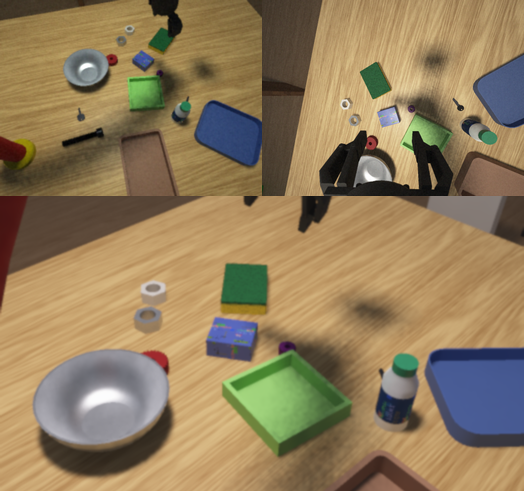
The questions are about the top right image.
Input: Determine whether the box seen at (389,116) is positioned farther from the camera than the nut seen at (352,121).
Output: no
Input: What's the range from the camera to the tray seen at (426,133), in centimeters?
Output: approx. 35.8 cm
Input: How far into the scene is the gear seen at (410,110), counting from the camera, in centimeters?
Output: approx. 35.7 cm
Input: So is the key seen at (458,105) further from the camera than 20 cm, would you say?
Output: yes
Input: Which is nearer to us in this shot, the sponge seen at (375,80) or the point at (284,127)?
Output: the sponge seen at (375,80)
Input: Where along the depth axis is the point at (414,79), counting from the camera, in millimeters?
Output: approx. 364 mm
